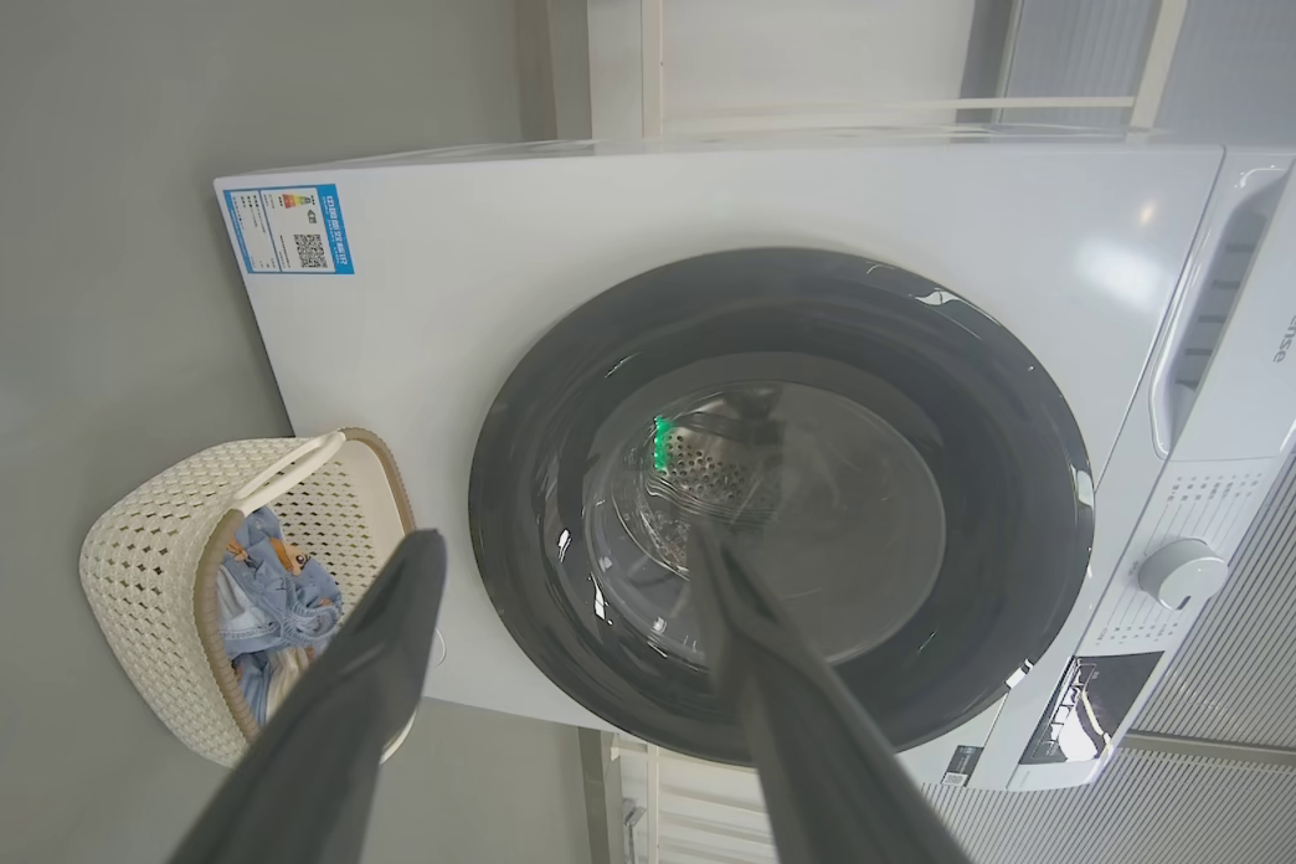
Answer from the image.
40 millimetres wide hole, the control knob pass or not
Return a boolean.
false
How far are the door and the control knob from each other? Answer in mm.
482
